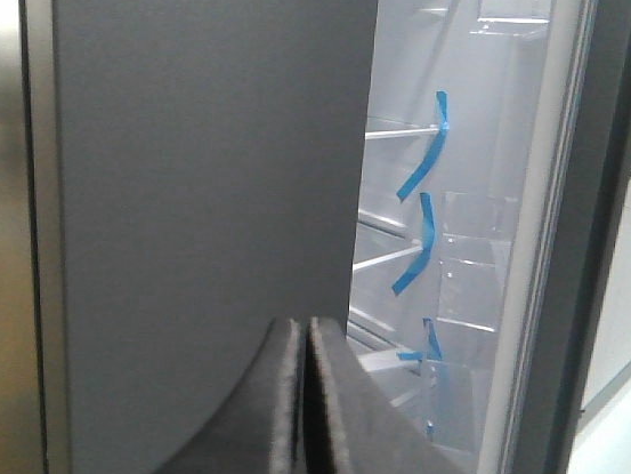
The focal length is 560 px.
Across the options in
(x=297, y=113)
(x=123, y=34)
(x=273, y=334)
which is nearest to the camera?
(x=273, y=334)

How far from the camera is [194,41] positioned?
0.447 m

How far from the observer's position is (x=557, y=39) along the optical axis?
1.794 feet

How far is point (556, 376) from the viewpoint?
625mm

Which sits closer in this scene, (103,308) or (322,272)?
(103,308)

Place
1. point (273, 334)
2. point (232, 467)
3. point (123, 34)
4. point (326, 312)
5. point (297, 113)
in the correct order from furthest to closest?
point (326, 312)
point (297, 113)
point (123, 34)
point (273, 334)
point (232, 467)

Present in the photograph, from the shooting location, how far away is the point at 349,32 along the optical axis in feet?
1.753

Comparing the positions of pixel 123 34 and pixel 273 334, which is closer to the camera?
pixel 273 334

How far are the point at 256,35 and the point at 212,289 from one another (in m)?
0.237

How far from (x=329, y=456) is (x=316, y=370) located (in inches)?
0.91

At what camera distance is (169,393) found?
53.7 centimetres

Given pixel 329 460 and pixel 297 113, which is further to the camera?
pixel 297 113

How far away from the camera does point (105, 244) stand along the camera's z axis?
448mm

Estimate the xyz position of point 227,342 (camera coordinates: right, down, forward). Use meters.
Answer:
(-0.088, 0.104, 0.565)

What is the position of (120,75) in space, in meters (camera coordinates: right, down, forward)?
(-0.149, -0.123, 0.418)

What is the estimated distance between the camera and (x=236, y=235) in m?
0.534

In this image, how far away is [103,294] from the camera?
0.460 meters

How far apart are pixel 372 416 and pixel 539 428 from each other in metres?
0.658

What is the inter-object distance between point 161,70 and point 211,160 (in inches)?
3.56

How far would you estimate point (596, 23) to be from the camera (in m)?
0.520

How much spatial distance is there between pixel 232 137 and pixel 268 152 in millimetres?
42

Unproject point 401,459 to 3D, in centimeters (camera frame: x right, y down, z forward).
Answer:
(1.0, 2.6, 6.7)

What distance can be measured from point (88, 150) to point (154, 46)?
9.6 cm
